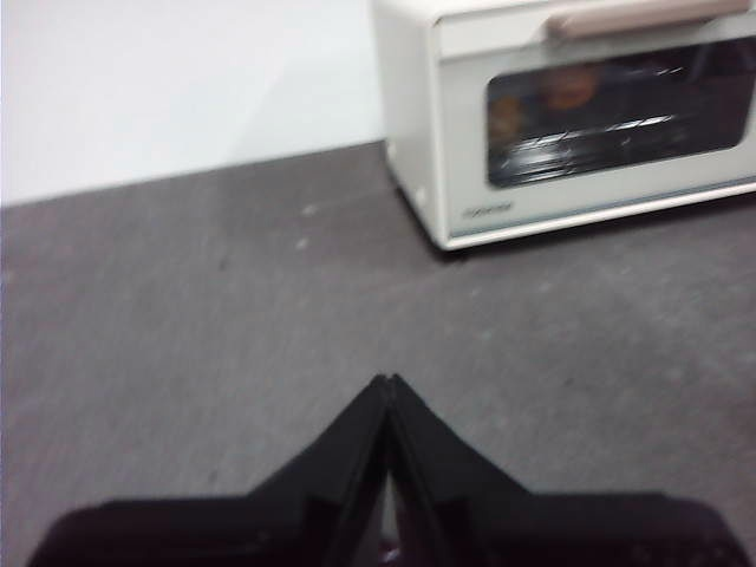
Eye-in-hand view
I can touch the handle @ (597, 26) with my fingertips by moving 130 mm right, 104 mm up and 267 mm forward.
